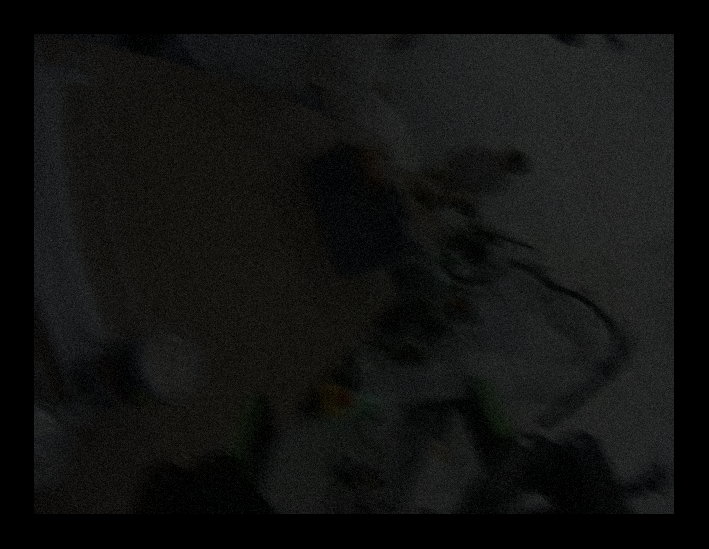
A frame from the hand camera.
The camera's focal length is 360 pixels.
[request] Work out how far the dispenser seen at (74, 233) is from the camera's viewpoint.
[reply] approx. 0.28 m
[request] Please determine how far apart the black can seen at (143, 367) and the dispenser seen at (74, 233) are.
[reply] approx. 0.20 m
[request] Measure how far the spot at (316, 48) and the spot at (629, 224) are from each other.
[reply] approx. 4.50 m
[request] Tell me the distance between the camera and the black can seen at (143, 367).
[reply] approx. 0.19 m
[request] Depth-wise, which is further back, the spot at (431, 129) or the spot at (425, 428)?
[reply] the spot at (431, 129)
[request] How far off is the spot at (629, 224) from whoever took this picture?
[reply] approx. 3.53 m
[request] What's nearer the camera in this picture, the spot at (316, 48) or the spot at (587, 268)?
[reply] the spot at (316, 48)
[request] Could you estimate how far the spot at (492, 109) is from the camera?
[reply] approx. 3.94 m
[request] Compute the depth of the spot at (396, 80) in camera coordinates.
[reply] approx. 4.33 m
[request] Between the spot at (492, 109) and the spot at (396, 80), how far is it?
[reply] approx. 1.37 m
